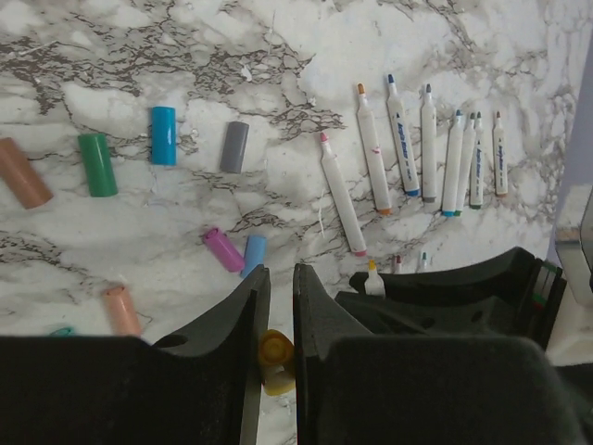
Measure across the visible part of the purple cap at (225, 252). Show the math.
Actual size ≈ 3.2 cm
Opposite edges: (208, 231), (240, 270)
Size in pixels = √((240 - 208)² + (270 - 231)²) = 50 px
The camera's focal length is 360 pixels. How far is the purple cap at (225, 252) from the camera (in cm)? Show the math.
Distance from the camera = focal length × actual size / size in pixels = 360 × 3.2 / 50 = 23.0 cm
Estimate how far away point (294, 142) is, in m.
0.255
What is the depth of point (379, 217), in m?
0.330
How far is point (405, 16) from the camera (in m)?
0.302
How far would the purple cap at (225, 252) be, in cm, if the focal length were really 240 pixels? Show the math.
Distance from the camera = focal length × actual size / size in pixels = 240 × 3.2 / 50 = 15.4 cm
